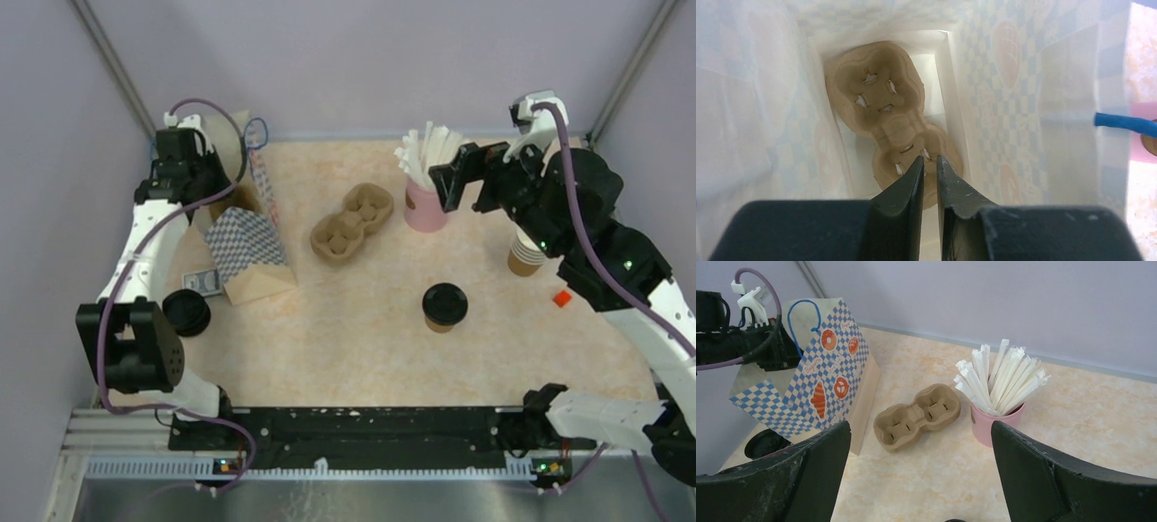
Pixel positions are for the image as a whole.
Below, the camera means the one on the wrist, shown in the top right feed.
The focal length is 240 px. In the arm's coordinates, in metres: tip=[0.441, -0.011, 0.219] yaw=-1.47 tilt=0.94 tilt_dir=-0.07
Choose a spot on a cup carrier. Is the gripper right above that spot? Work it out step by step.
Cup carrier: pixel (884, 103)
Spot straight below the gripper: (901, 151)
Offset right in the image ≈ -0.023 m
Offset up in the image ≈ 0.063 m
Image right, in the arm's axes = (cos(yaw), sin(yaw)) = (cos(-1.47), sin(-1.47)) = (0.101, -0.995)
Image up, in the arm's axes = (-sin(yaw), cos(yaw)) = (0.995, 0.101)
Move = offset right · image right + offset up · image up = -0.023 · (0.101, -0.995) + 0.063 · (0.995, 0.101) = (0.060, 0.029) m
Target = tip + move = (0.441, -0.011) + (0.060, 0.029) = (0.501, 0.018) m
Distance to move = √(0.060² + 0.029²) = 0.067 m
Lined up (within 0.02 m)? 0.067 ≥ 0.02, so no
